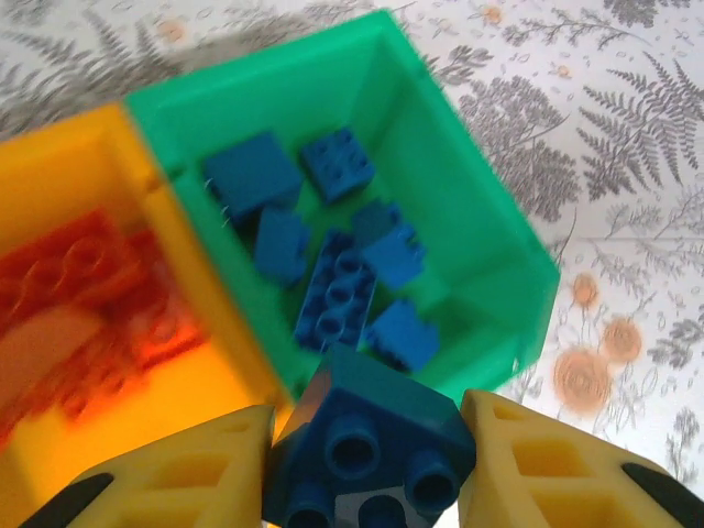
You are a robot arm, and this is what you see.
How far is the yellow-orange bin @ (84, 164) away from the blue brick @ (341, 167), in millimeters?
Answer: I get 117 mm.
How wide is the blue brick @ (341, 167) from the gripper's point of view, in millimeters?
Answer: Approximately 31 mm.
distance from camera to the yellow-orange bin, in millimeters?
Answer: Approximately 158 mm.
So how far away from us is the blue brick @ (341, 167) in this picture, in millimeters?
Answer: Looks like 227 mm.
